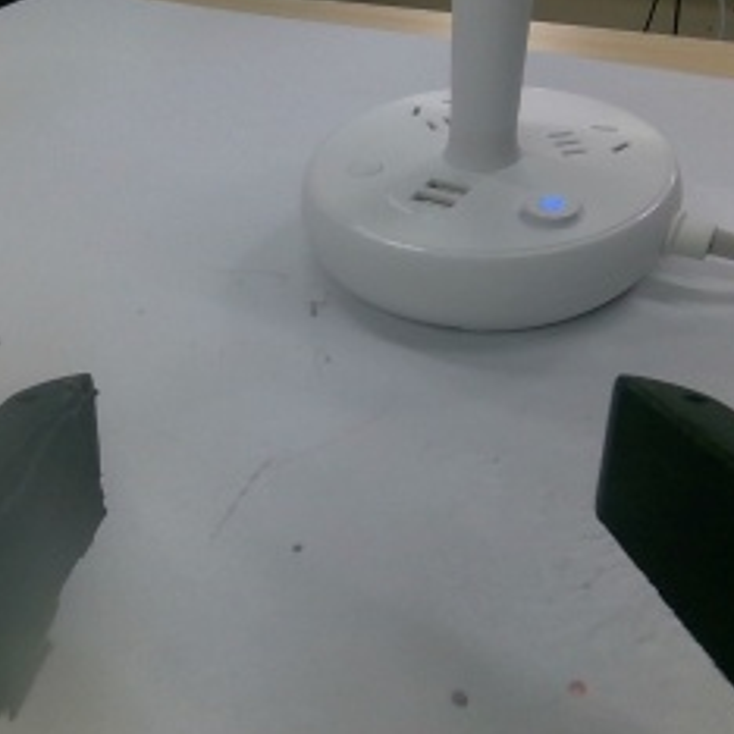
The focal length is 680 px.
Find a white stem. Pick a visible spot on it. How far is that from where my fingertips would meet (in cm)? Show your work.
Where the fingertips would meet: at (340, 421), depth ≈ 11.2 cm
White stem: at (497, 48), depth ≈ 18.6 cm
Ahead = object depth - fingertip depth = 18.6 - 11.2 = 7.4 cm
Right of the fingertips ≈ 4.9 cm
Down from the fingertips ≈ -9.7 cm
Distance = sqrt(ahead^2 + right^2 + down^2) = sqrt(7.4^2 + 4.9^2 + (-9.7)^2) = 13.1 cm
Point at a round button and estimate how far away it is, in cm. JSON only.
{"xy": [550, 208], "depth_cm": 18.6}
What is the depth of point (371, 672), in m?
0.135
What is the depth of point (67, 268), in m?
0.256
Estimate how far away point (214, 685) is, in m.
0.137
